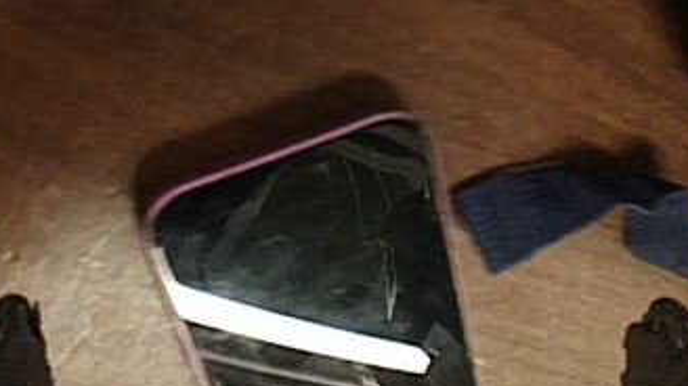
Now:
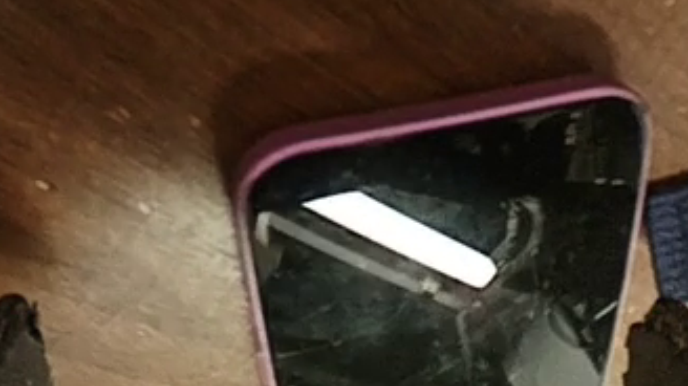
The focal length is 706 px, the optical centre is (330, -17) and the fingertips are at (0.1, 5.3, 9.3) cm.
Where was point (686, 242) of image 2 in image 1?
[497, 220]
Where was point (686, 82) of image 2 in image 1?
[459, 103]
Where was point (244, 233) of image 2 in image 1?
[156, 265]
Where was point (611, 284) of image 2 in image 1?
[443, 261]
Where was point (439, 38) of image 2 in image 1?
[262, 104]
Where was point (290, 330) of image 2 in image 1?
[209, 336]
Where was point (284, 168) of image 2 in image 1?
[171, 207]
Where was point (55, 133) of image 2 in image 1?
[12, 214]
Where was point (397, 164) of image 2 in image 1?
[250, 193]
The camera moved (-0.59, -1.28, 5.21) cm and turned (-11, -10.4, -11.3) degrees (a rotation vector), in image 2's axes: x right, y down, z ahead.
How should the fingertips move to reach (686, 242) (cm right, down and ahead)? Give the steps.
Same point in image 1: (497, 220)
Lens distortion: too large to triangulate
Estimated depth ≈ 12.5 cm
Right of the camera ≈ 7.3 cm
Down from the camera ≈ 5.3 cm
From the fingertips = (right, down, depth) - fingertips = (7.3, 5.3, 12.5) - (0.1, 5.3, 9.3) = (7.2, 0.0, 3.2) cm
If I closed now, would that point be between the fingertips? no
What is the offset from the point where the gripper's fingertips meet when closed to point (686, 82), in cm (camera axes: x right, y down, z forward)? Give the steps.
Same point in image 1: (459, 103)
Lens distortion: too large to triangulate
Estimated depth ≈ 12.4 cm
Right of the camera ≈ 6.9 cm
Down from the camera ≈ 1.9 cm
From the fingertips = (right, down, depth) - fingertips = (6.9, 1.9, 12.4) - (0.1, 5.3, 9.3) = (6.8, -3.4, 3.1) cm
If I closed now, would that point be between the fingertips? no
